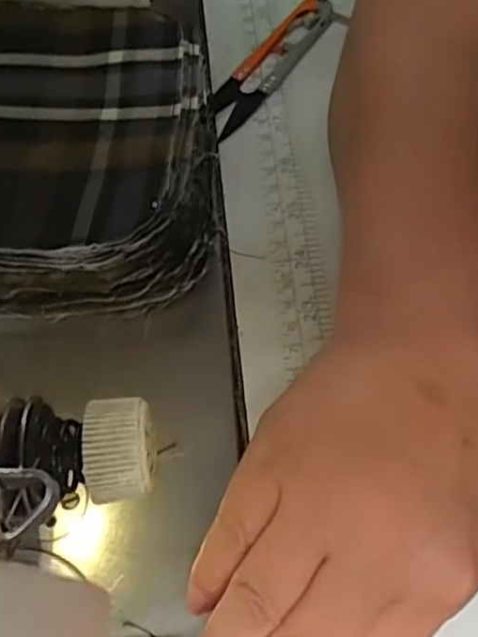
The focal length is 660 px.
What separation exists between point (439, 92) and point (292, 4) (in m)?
0.134

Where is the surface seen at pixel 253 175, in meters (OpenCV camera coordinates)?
(0.007, -0.066, 0.303)

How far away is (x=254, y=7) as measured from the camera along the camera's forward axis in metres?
0.341

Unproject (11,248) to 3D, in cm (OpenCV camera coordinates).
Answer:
(-8.0, -2.5, 23.8)

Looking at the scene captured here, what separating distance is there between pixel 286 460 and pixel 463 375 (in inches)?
2.38

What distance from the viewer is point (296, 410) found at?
0.199 m

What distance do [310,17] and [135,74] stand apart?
11.1 cm

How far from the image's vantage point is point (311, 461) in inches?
7.47

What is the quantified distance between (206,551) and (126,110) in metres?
0.167

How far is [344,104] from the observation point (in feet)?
0.909

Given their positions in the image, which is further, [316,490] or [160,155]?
[160,155]

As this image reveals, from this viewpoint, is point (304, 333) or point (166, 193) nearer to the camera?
point (166, 193)

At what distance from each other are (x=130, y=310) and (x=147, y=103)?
8.3cm

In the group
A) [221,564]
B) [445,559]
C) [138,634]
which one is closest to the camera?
[445,559]

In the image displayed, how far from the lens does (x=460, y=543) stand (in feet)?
0.590

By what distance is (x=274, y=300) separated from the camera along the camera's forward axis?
11.04 inches

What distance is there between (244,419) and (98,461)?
14.1 centimetres

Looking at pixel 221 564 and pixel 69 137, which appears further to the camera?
pixel 69 137

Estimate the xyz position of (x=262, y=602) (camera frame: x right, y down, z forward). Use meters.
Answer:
(0.007, 0.083, 0.196)

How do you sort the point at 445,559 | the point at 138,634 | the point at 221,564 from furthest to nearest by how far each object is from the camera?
the point at 138,634
the point at 221,564
the point at 445,559

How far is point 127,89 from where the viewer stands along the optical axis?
10.46 inches

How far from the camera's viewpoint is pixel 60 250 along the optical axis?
0.772 feet

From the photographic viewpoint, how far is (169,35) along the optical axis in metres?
0.267
